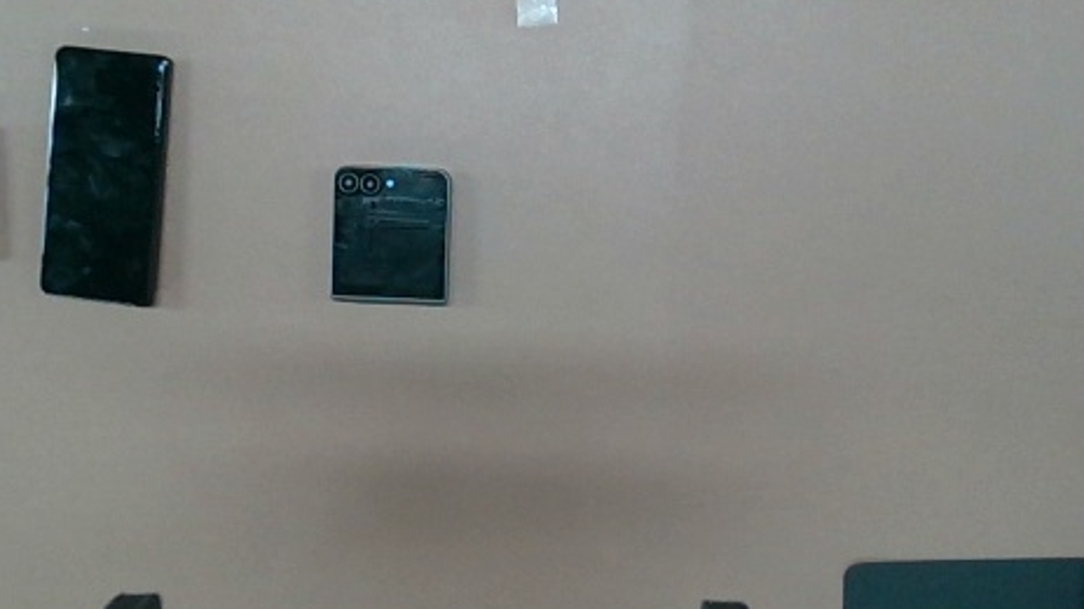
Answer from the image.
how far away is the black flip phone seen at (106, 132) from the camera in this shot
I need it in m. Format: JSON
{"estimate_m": 0.560}

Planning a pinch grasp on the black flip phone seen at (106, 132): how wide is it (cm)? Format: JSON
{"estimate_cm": 7.5}

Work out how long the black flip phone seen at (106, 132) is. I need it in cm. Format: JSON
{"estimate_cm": 15.3}

